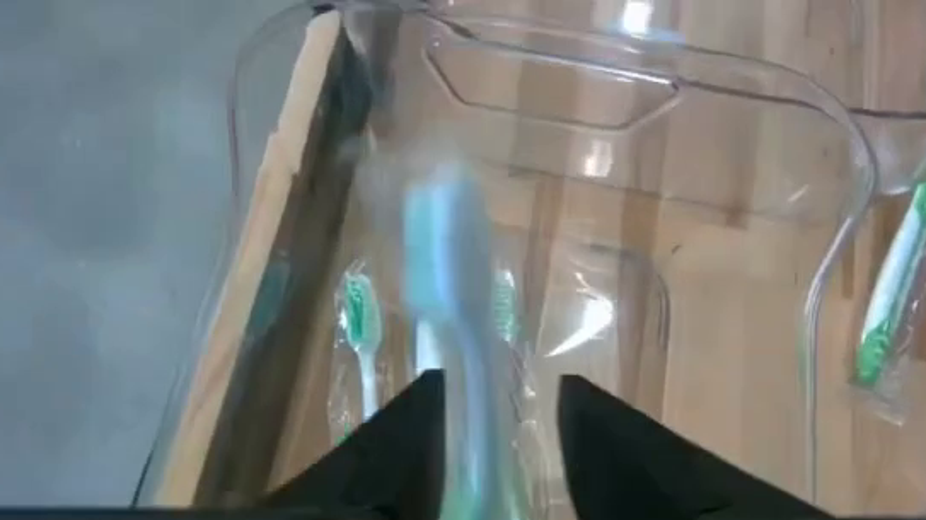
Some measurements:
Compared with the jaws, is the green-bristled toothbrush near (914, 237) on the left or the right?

Right

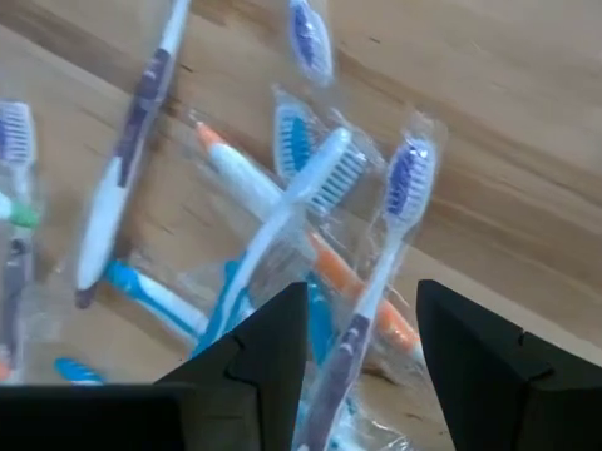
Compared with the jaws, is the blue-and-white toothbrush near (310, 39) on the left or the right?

Left

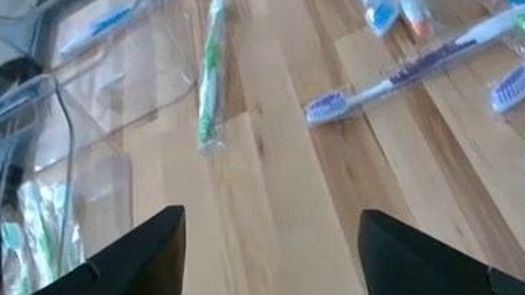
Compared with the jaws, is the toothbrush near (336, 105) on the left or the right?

Right

